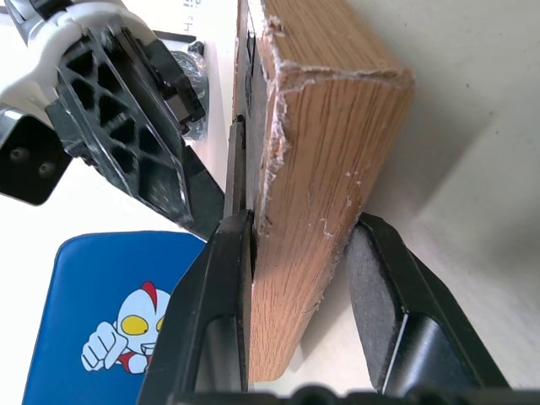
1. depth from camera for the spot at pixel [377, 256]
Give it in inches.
about 2.9 in
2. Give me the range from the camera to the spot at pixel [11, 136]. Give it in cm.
about 13.6 cm
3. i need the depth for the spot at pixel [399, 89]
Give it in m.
about 0.061 m
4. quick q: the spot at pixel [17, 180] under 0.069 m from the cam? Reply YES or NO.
NO
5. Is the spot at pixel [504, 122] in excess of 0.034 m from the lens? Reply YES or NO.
YES
